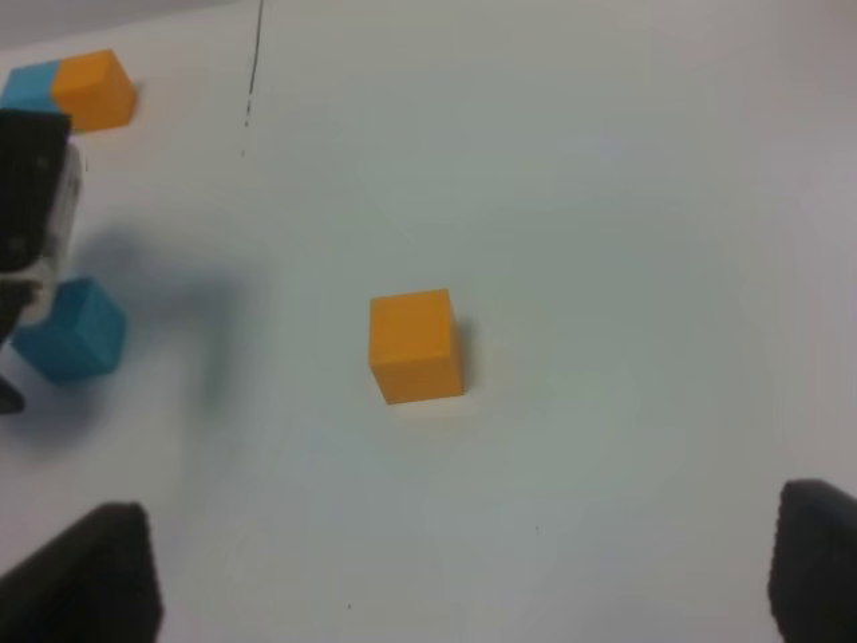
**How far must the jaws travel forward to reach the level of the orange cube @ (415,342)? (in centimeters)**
20.5 cm

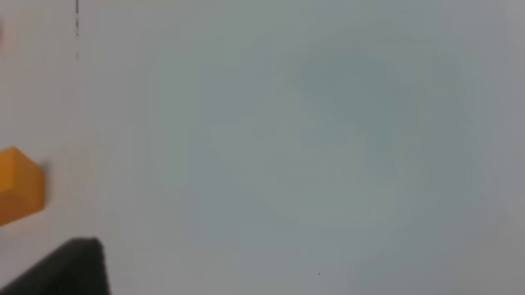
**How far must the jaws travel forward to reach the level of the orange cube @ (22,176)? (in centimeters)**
24.3 cm

